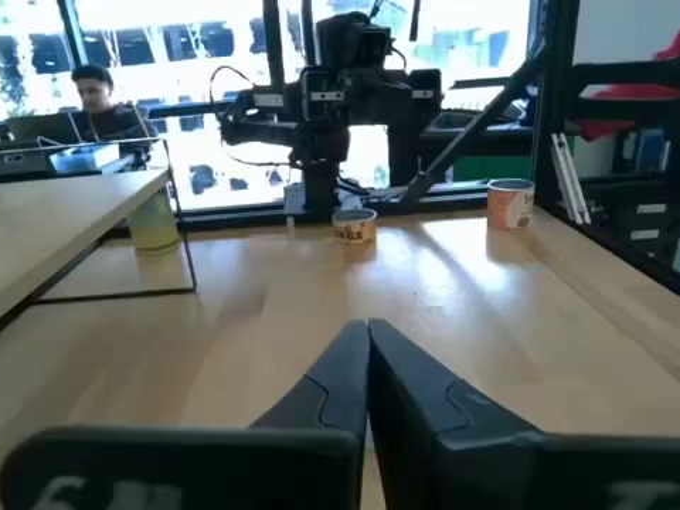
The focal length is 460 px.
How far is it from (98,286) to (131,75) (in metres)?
2.831

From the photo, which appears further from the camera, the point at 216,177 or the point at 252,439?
the point at 216,177

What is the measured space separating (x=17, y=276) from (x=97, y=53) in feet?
10.479

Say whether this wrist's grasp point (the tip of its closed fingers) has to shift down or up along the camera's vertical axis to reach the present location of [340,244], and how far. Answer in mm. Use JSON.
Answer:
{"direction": "up", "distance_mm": 35}

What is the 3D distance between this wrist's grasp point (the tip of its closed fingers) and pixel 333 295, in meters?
0.408

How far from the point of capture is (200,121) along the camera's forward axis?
10.526 feet

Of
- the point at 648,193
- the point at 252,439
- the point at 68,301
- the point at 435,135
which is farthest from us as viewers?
the point at 435,135

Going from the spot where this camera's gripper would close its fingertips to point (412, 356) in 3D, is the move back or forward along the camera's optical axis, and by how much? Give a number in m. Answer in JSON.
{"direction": "back", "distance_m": 0.026}

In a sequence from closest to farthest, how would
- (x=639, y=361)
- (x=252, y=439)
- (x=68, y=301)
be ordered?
(x=252, y=439) → (x=639, y=361) → (x=68, y=301)

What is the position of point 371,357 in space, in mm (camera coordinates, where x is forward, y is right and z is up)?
(85, 6, -19)

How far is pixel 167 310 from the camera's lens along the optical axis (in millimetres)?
505

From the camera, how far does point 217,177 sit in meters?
3.309

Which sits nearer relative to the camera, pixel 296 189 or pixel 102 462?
pixel 102 462

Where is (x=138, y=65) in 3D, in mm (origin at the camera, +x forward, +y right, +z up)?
(2900, -1303, 1219)

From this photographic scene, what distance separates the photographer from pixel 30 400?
0.375 meters

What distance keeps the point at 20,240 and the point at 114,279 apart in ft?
0.994

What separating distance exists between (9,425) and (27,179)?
1.798 metres

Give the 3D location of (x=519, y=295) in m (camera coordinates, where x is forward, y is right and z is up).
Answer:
(0.490, 0.188, -0.043)

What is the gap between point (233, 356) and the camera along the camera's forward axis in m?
0.419

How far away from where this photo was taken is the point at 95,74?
2139 mm

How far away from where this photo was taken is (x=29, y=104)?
282.3cm

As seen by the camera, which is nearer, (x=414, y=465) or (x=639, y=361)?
(x=414, y=465)

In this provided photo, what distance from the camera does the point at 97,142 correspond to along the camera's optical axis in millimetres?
1979

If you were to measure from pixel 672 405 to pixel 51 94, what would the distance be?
344.3 cm

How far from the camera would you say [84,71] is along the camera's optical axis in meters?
2.123

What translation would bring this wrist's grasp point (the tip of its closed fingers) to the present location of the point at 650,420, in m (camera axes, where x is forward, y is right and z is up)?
(0.210, 0.208, -0.093)

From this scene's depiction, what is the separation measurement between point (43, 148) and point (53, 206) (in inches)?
67.47
